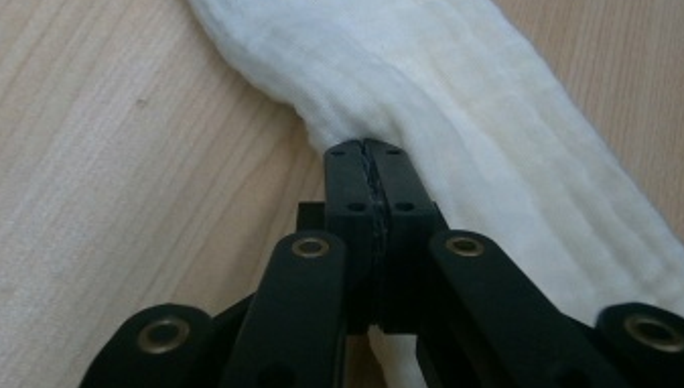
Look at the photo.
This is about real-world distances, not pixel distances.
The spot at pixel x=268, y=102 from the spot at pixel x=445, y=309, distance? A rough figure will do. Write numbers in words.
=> Seven centimetres.
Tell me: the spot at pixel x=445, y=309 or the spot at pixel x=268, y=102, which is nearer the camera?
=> The spot at pixel x=445, y=309.
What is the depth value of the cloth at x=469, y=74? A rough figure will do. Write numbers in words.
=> Twelve centimetres.
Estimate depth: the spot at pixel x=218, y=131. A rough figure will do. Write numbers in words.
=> Eleven centimetres.
